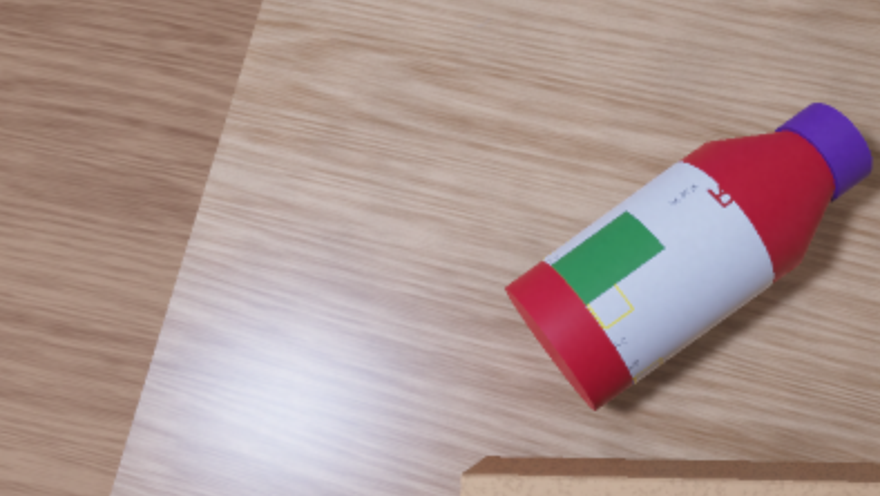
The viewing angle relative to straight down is 13 deg.
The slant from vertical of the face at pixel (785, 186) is 63 deg.
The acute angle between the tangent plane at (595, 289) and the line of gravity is 78 deg.
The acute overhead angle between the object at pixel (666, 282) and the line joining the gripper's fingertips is 34 deg.
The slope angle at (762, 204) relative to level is 9 deg.
